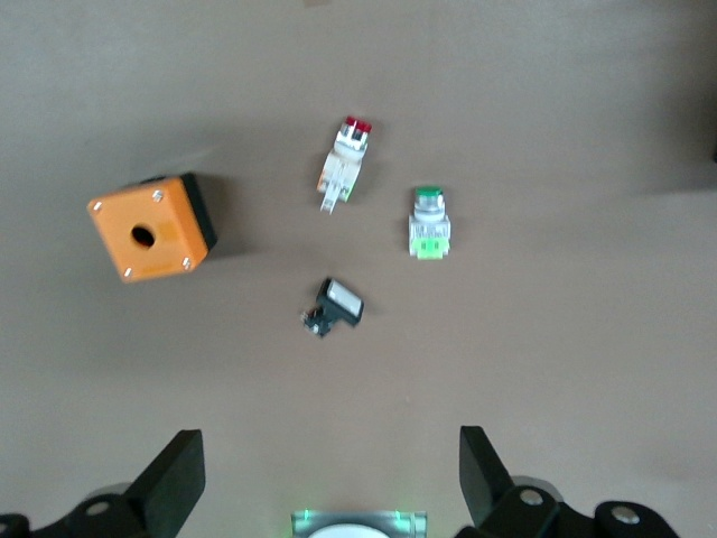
Is the breadth of the green button located at (429, 221) smaller than 1in?
=> no
In three-dimensional space, how far apart are the green button located at (429, 221) and the orange box located at (152, 225), in inches?
=> 9.7in
How long does the green button located at (429, 221) measure from end to end, in inches?
=> 2.7in
How far off is the orange box located at (152, 225) from whoever took this picture, in inches?
=> 14.7in
